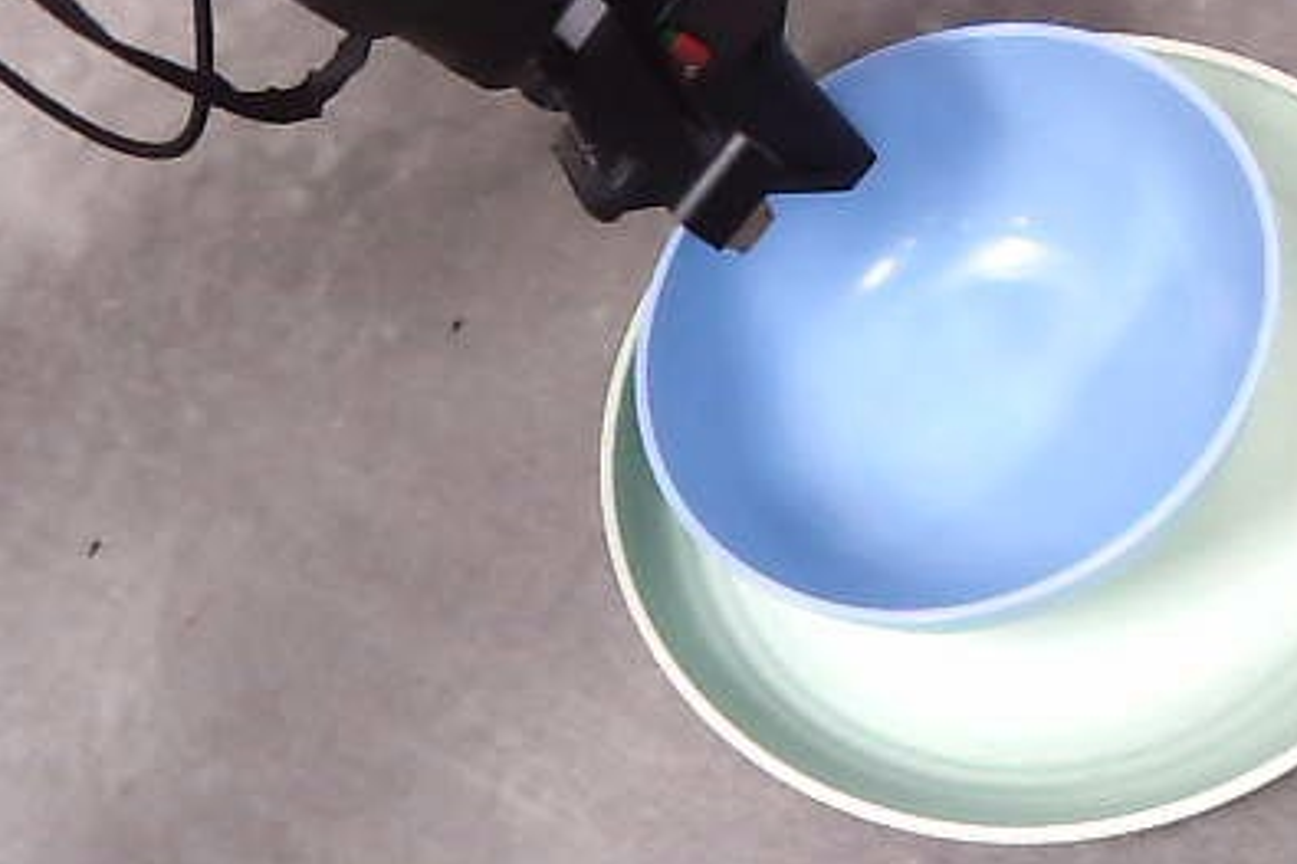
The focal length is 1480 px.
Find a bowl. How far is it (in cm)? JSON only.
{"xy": [970, 310], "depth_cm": 37.1}
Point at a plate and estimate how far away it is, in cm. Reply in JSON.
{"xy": [1232, 655], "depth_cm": 32.4}
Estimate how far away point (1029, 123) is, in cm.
34.5
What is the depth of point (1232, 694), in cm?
31.9
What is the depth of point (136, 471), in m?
0.431
